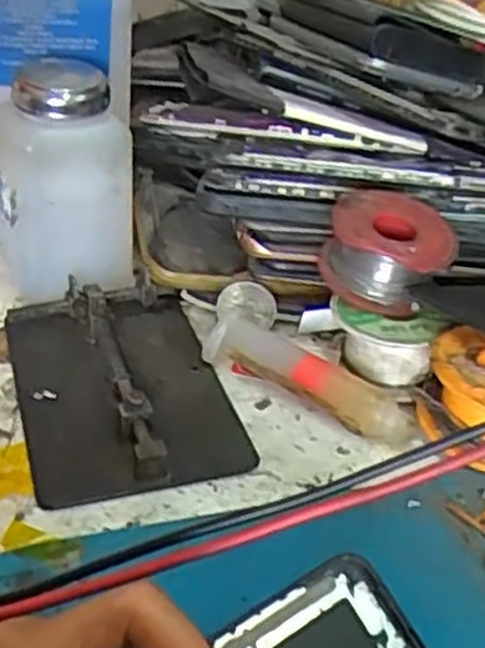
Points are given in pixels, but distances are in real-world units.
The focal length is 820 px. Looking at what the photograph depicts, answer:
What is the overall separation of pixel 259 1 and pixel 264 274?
279 mm

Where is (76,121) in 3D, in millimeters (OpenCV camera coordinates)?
(-71, -86, 346)

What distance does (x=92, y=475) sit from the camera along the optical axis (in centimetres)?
29.0

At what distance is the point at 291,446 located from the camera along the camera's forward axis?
12.44 inches

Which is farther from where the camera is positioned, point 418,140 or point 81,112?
point 418,140

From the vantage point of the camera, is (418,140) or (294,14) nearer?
(418,140)

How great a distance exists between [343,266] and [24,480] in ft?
0.500

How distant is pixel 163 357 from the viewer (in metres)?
0.351

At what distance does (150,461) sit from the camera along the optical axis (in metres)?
0.285

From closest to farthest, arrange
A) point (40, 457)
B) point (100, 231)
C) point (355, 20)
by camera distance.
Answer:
point (40, 457) < point (100, 231) < point (355, 20)

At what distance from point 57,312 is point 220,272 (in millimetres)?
77

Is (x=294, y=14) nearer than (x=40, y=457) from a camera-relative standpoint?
No

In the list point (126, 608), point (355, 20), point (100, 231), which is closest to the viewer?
point (126, 608)

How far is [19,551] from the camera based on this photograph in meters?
0.260

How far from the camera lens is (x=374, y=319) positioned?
0.339 meters

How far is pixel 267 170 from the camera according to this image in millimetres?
384

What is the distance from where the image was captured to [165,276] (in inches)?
14.93

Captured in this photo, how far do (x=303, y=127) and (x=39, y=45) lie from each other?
13.5 centimetres

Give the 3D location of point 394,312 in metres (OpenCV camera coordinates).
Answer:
(0.063, -0.005, 0.343)

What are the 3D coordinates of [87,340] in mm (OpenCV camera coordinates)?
(-68, 7, 358)

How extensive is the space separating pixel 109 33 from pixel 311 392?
0.657 ft

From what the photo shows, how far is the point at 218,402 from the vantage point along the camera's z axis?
0.330 meters

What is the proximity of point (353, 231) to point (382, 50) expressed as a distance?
103mm
